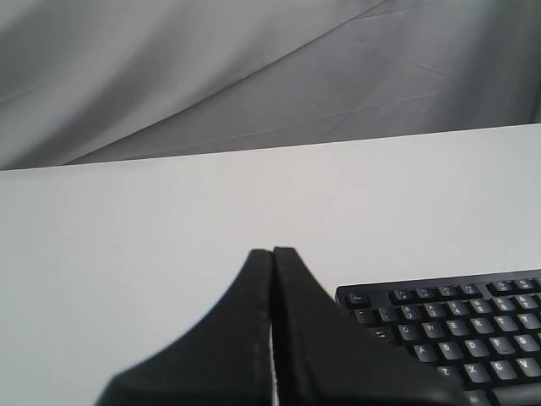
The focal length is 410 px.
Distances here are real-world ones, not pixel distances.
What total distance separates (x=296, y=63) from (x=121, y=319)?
74.3 cm

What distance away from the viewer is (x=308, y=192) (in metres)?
0.528

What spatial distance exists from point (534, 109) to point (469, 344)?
977mm

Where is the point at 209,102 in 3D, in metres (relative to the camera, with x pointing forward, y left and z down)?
(0.968, 0.139, -0.189)

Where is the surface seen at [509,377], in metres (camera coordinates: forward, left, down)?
(0.289, -0.165, 0.133)

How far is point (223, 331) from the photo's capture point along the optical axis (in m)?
0.071

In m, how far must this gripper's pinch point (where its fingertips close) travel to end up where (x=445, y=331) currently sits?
0.251

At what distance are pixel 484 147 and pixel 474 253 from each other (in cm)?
24.2

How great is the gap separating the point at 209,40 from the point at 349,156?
0.460 metres

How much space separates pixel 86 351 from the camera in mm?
340

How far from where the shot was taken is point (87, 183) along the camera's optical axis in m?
0.573

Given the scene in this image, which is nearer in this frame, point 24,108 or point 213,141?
point 24,108

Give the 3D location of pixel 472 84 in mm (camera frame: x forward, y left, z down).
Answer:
(1045, -506, -249)

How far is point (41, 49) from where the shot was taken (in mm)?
807

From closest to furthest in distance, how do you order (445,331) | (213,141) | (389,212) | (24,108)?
(445,331) < (389,212) < (24,108) < (213,141)

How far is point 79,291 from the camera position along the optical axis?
1.311 feet

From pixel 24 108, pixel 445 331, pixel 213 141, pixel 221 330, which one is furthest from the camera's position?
pixel 213 141

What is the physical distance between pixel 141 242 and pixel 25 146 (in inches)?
23.10

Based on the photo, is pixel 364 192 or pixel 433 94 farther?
pixel 433 94

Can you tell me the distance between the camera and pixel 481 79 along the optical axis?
3.414ft

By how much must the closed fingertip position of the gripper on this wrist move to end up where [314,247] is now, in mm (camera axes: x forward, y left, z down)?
(320, -46, 35)

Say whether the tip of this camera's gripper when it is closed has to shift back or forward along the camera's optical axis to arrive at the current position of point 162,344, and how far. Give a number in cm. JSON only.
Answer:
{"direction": "forward", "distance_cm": 22.0}

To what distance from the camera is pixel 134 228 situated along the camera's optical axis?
48.2 cm

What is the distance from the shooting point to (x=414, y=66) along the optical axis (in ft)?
3.340

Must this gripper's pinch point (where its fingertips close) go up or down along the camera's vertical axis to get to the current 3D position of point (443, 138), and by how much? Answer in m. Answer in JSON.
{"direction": "up", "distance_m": 0.101}

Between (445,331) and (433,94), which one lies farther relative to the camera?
(433,94)

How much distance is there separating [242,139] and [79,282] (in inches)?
26.01
